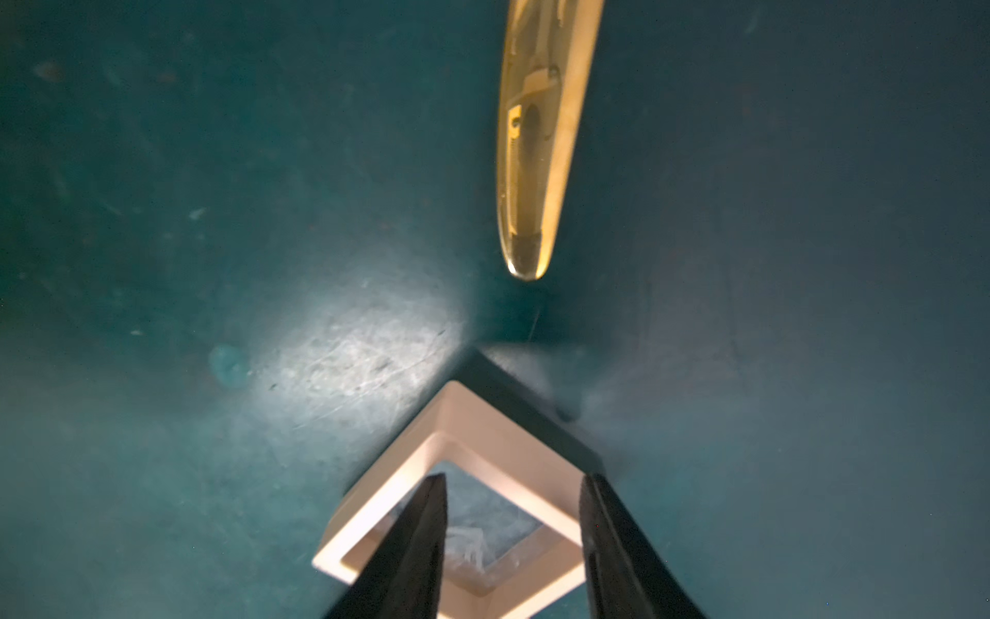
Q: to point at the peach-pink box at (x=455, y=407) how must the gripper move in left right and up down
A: 1.8 centimetres to the left and 2.2 centimetres up.
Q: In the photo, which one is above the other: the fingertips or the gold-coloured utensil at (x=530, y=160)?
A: The gold-coloured utensil at (x=530, y=160).
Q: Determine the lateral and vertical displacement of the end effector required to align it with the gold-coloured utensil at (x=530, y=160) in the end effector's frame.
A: 0.1 centimetres to the right and 8.0 centimetres up.
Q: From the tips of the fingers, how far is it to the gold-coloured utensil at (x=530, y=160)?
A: Roughly 8.2 centimetres.
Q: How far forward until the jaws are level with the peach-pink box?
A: Roughly 1.1 centimetres.
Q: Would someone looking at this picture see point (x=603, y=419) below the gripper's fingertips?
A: No.
